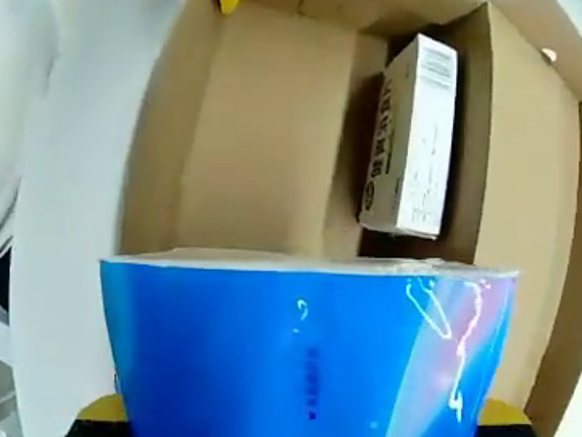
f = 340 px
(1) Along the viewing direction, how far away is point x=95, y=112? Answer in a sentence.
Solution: In camera coordinates, point x=95, y=112 has a depth of 0.198 meters.
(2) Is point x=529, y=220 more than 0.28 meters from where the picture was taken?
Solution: Nope
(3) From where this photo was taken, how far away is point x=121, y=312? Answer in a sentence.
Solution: From the lens, point x=121, y=312 is about 0.062 meters away.
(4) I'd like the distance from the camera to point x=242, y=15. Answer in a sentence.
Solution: The range from the camera to point x=242, y=15 is 0.211 meters.
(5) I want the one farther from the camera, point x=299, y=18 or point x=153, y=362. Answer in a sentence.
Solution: Of point x=299, y=18 and point x=153, y=362, the camera is farther from point x=299, y=18.
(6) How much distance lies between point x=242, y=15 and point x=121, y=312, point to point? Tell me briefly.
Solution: Straight-line distance, point x=242, y=15 to point x=121, y=312: 0.222 meters.
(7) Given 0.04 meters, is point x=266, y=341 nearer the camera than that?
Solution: Nope
